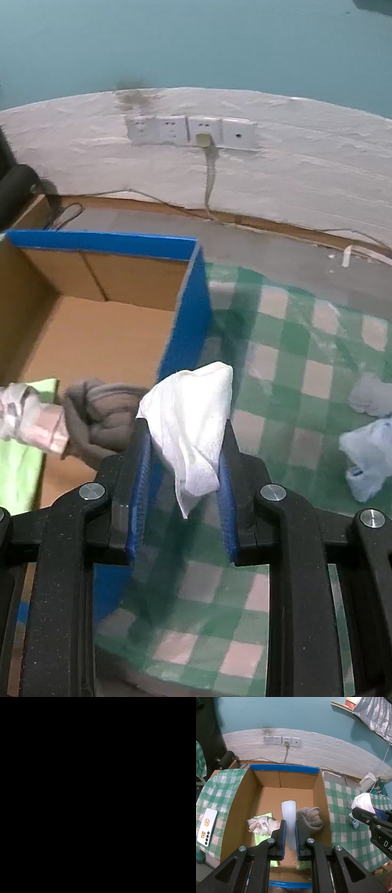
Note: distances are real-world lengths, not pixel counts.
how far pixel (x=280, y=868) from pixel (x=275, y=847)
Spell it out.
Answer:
two hundred ten millimetres
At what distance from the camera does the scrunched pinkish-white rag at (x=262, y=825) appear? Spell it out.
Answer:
two hundred twenty-eight millimetres
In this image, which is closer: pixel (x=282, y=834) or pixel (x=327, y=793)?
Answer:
pixel (x=282, y=834)
